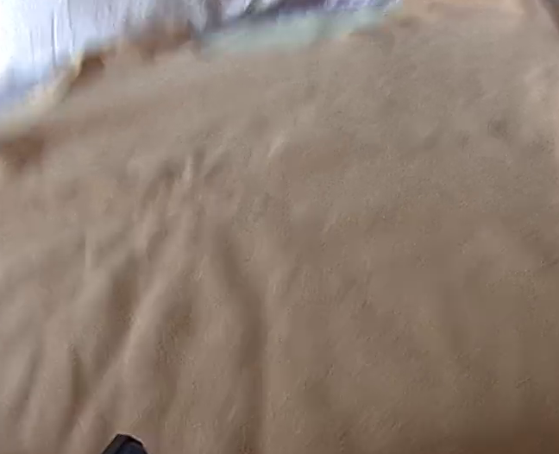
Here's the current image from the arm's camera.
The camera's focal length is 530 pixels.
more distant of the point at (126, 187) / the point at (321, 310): The point at (126, 187).
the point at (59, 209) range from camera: 259mm.
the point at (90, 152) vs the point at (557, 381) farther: The point at (90, 152).
